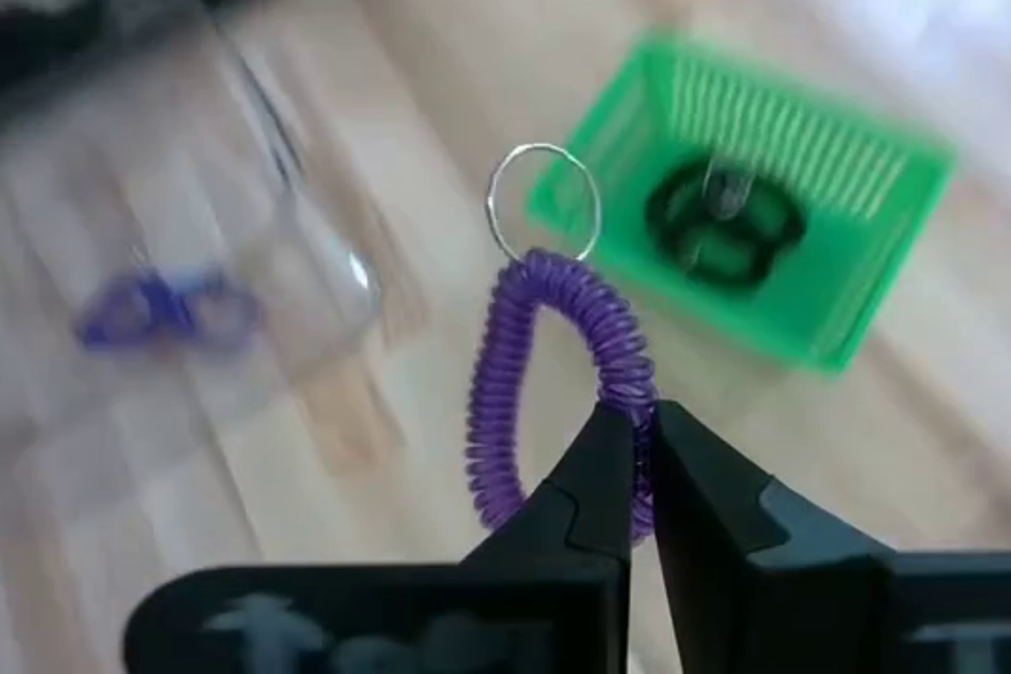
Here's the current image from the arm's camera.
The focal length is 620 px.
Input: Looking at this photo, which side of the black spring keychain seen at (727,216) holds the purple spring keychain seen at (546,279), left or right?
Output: left
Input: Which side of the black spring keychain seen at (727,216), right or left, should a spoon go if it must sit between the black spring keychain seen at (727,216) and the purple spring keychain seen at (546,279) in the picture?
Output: left
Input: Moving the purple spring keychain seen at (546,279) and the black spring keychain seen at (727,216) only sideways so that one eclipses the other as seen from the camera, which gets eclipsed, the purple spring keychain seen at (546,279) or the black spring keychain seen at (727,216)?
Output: the black spring keychain
